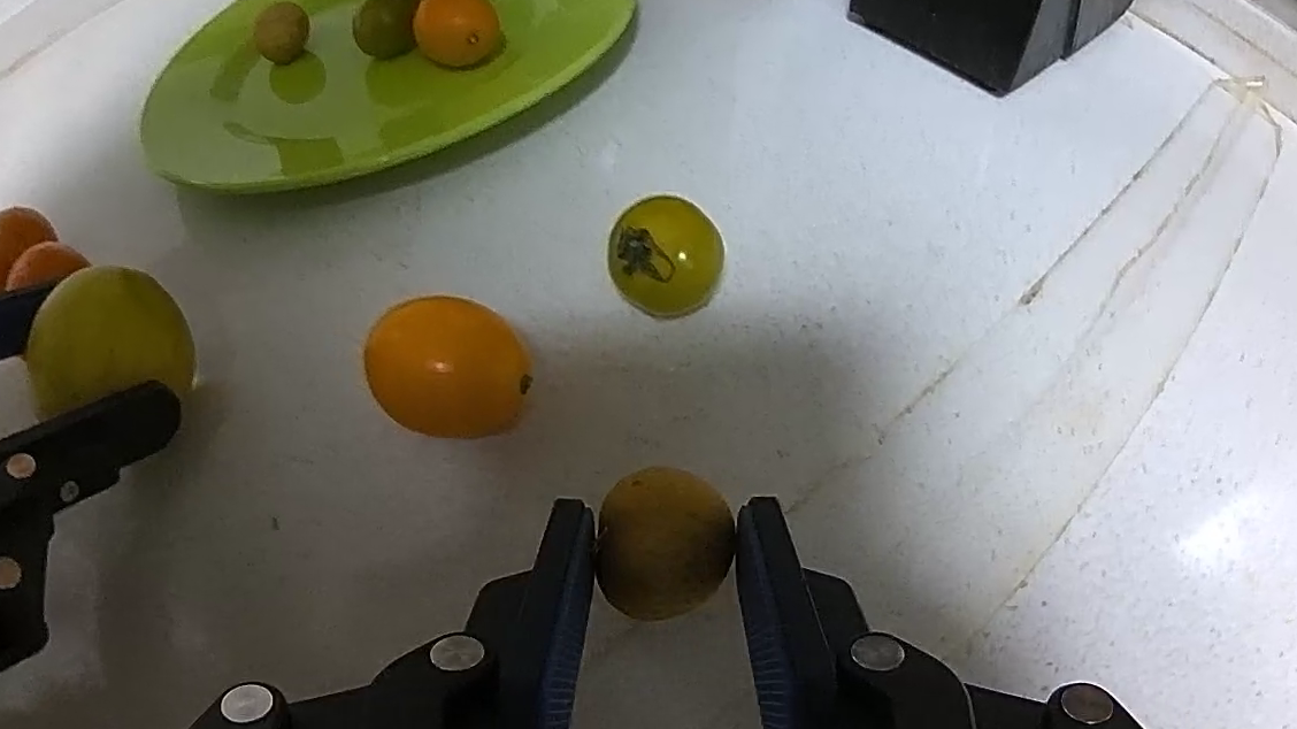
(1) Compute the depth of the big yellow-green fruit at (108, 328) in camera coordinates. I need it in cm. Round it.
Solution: Approximately 13 cm.
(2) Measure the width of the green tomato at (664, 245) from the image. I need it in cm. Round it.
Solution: Approximately 3 cm.
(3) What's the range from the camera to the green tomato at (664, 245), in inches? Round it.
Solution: I'd estimate 7 in.
